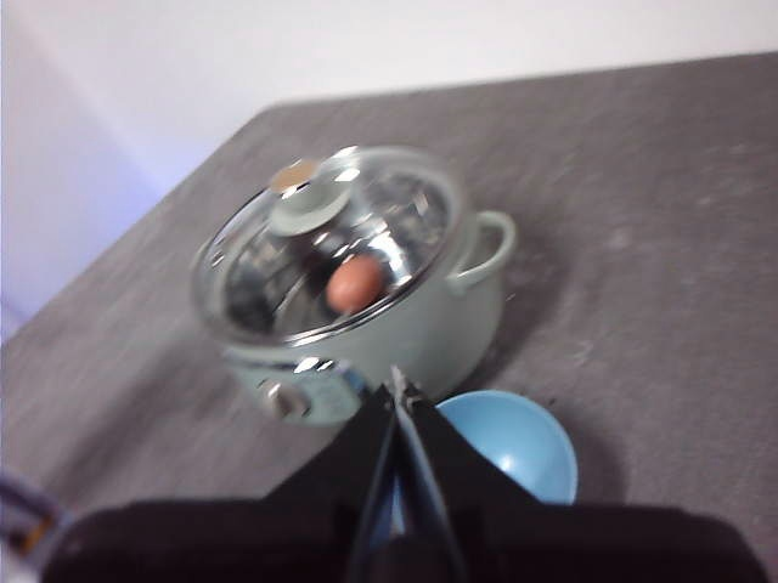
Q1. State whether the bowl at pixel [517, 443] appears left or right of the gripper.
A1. right

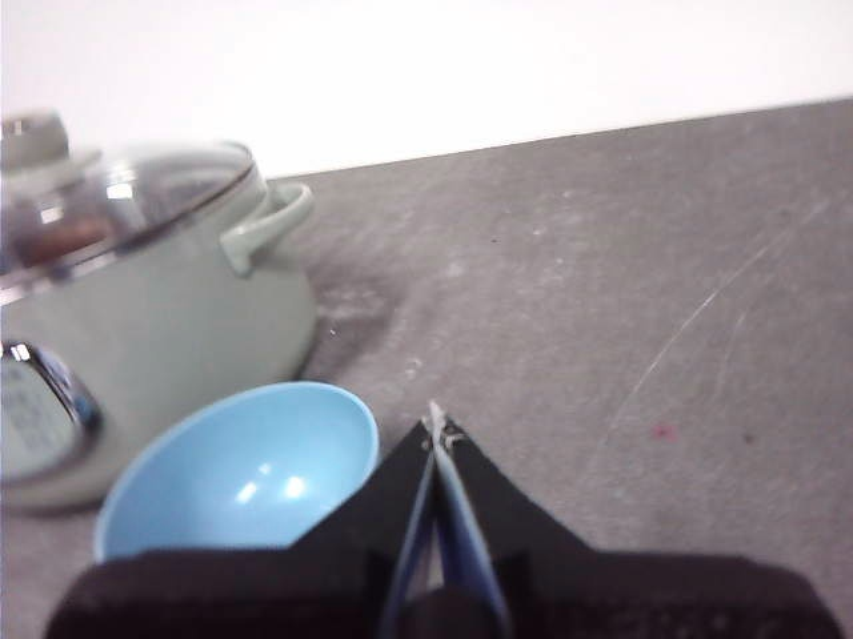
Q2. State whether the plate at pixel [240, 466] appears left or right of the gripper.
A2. left

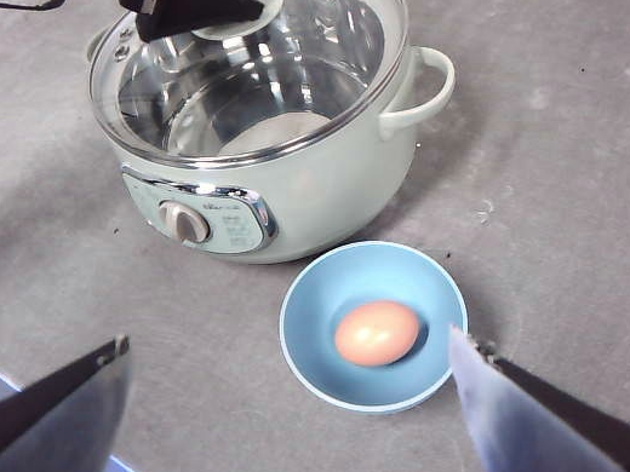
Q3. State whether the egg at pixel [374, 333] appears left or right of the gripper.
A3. right

